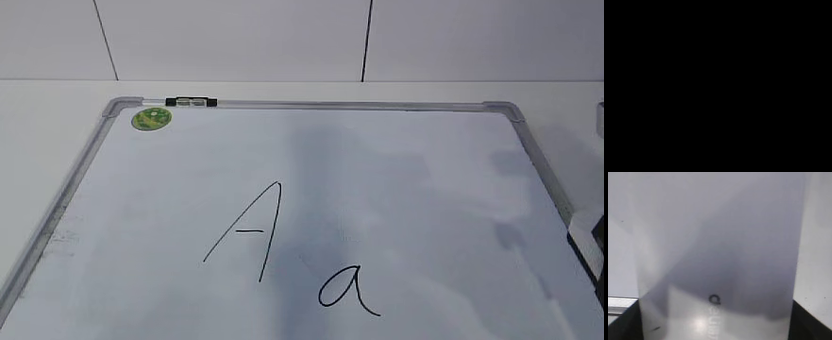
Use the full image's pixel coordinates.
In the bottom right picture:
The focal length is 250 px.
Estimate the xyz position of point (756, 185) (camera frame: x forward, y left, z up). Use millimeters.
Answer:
(84, -12, 24)

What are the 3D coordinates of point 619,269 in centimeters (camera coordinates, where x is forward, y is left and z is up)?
(22.1, 9.0, -1.2)

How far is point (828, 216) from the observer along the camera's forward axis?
0.21 metres

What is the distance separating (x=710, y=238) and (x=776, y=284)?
3.1 cm

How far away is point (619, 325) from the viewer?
8.7 centimetres

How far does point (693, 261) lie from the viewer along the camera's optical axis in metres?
0.09

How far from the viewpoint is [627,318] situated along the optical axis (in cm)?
9.2

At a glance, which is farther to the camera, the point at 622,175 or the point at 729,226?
the point at 622,175

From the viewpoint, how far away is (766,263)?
9.1cm

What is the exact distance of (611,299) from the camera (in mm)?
227

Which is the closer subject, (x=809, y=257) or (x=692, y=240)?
(x=692, y=240)

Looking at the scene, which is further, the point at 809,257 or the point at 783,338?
the point at 809,257

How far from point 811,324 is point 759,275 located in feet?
0.08

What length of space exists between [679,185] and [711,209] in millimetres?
13

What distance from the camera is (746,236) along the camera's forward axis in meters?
0.09

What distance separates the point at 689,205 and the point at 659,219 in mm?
12

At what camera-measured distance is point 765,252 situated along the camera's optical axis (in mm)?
90
